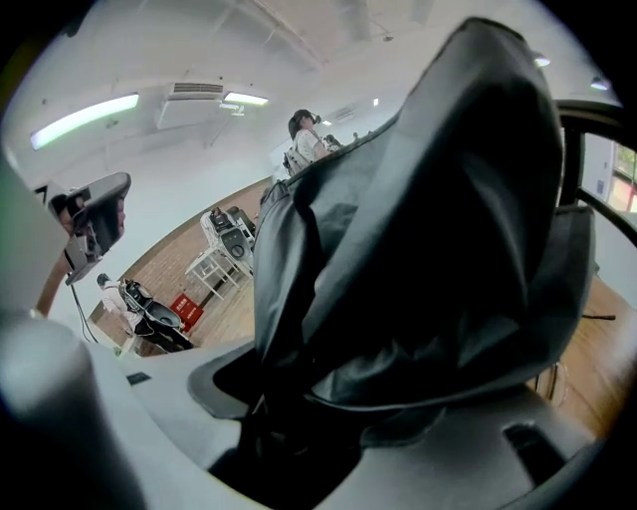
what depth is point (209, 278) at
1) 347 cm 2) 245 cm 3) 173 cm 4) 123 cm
2)
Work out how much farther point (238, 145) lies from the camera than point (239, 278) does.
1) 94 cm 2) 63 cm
2)
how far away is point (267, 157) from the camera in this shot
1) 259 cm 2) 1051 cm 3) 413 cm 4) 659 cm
3)
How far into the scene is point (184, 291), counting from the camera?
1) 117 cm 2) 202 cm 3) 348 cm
2)
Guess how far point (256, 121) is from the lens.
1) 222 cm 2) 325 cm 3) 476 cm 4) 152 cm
2)
